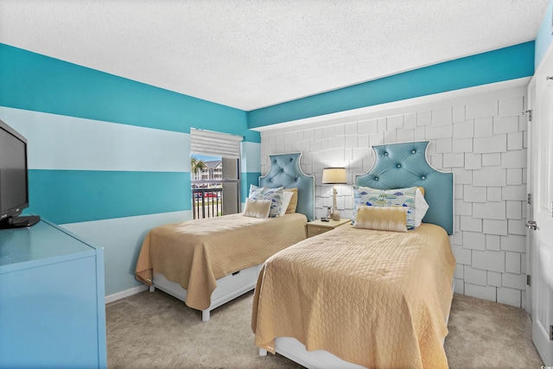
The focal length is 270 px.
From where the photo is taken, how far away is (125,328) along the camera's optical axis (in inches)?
88.7

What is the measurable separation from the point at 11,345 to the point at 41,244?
375mm

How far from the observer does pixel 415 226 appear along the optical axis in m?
2.56

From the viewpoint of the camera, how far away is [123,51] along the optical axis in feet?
7.66

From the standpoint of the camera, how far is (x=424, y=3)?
1734mm

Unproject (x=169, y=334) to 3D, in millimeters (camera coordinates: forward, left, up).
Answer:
(2148, 865, -1218)

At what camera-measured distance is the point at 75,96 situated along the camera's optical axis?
2592 mm

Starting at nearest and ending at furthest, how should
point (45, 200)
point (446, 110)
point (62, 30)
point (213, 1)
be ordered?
point (213, 1), point (62, 30), point (45, 200), point (446, 110)

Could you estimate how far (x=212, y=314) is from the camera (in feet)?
8.03

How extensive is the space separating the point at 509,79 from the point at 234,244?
2.92 metres

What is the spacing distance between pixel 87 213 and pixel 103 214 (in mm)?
139

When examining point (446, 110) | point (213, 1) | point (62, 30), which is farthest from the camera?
point (446, 110)

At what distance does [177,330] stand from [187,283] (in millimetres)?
374

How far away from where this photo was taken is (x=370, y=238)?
2.24m

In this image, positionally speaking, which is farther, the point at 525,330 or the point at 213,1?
the point at 525,330

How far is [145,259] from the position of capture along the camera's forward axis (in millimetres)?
2844

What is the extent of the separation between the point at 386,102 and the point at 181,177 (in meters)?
2.66

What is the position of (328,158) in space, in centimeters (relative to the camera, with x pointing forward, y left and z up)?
(374, -74, 37)

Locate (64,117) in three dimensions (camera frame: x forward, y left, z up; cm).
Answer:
(253, 202, 64)

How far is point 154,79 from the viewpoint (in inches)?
117

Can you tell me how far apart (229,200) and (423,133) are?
3.06m

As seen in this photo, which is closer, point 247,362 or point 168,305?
point 247,362

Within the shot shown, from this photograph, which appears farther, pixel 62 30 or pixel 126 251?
pixel 126 251
